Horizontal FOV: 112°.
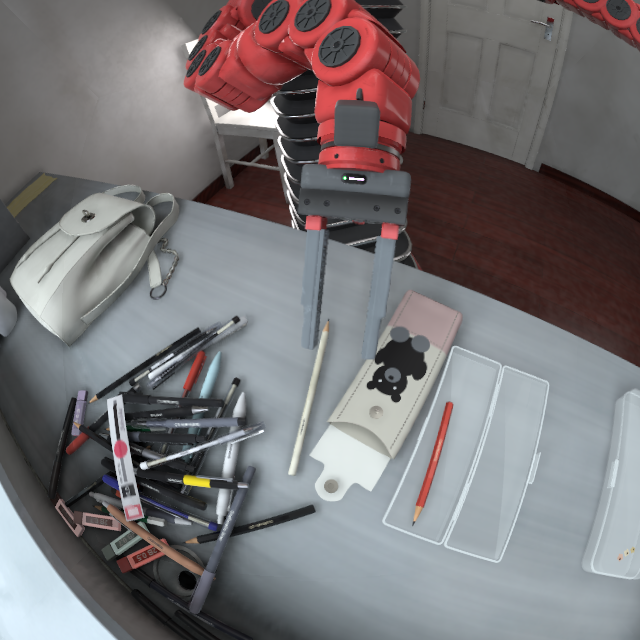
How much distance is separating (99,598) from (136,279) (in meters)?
0.418

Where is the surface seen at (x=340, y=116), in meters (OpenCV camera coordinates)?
(0.011, -0.105, 0.147)

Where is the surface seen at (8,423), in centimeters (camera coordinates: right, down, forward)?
(-47.0, 15.6, 31.9)

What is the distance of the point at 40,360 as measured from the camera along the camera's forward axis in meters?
0.375

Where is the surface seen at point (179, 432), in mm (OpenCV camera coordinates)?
(-148, 119, 311)

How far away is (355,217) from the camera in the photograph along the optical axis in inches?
9.05

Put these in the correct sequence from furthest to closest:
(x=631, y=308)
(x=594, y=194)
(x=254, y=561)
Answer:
(x=594, y=194) → (x=631, y=308) → (x=254, y=561)

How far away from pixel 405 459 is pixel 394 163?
0.832 feet

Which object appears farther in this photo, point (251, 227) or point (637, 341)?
point (637, 341)

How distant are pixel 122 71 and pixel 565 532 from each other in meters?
1.819

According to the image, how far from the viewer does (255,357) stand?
0.353 m

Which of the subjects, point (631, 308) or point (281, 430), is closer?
point (281, 430)

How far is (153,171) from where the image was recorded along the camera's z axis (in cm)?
136.2

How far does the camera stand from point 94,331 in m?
0.393

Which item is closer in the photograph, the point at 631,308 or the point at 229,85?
the point at 229,85

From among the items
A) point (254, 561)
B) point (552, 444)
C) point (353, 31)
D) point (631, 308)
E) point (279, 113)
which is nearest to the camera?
point (353, 31)

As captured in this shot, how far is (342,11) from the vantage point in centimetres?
17.6

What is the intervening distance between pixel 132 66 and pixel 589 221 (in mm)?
2586

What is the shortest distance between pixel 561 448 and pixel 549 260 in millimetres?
1464

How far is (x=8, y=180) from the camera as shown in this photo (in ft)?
2.418

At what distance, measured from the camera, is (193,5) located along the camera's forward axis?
0.991 m

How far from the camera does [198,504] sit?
0.255m

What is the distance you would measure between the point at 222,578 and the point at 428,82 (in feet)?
8.140
